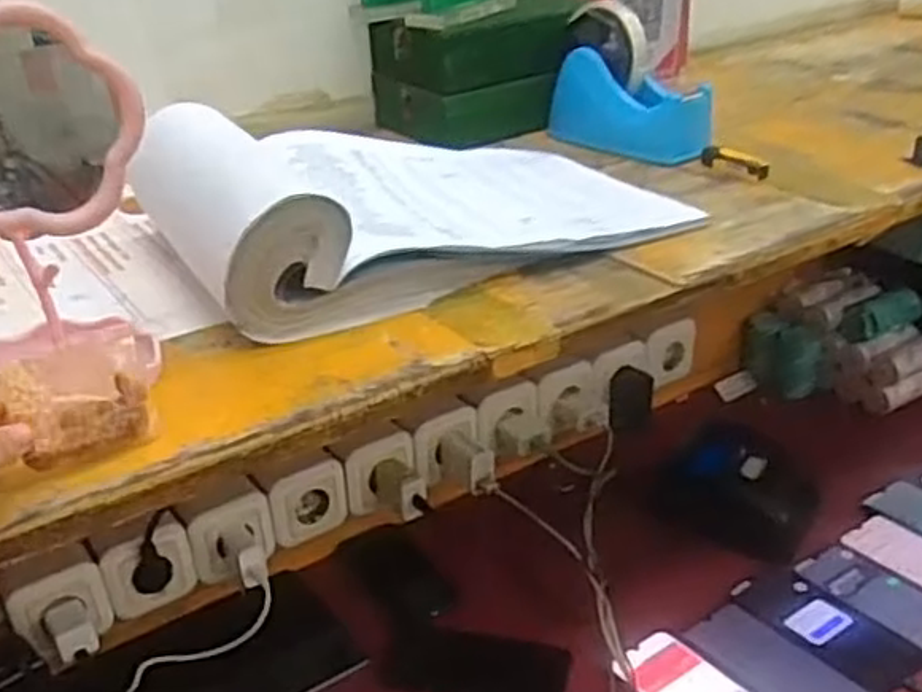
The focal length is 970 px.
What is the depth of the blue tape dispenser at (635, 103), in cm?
80.3
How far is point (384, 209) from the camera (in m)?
0.609
